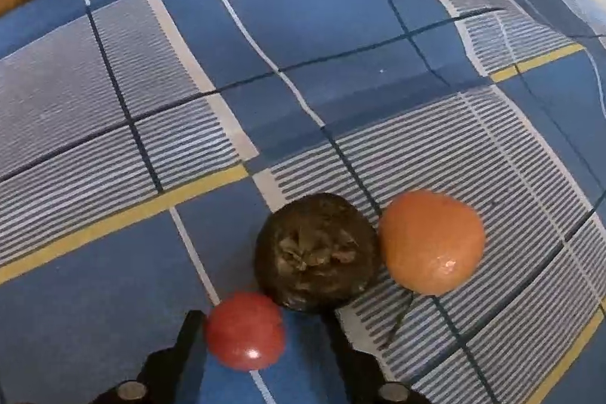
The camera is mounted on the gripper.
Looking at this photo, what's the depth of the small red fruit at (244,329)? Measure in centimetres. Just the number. 10.5
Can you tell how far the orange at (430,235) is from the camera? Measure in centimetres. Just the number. 11.3
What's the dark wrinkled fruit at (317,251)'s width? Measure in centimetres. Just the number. 4.4
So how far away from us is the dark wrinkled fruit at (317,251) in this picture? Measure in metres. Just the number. 0.120
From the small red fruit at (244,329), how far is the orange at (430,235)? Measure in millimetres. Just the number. 67
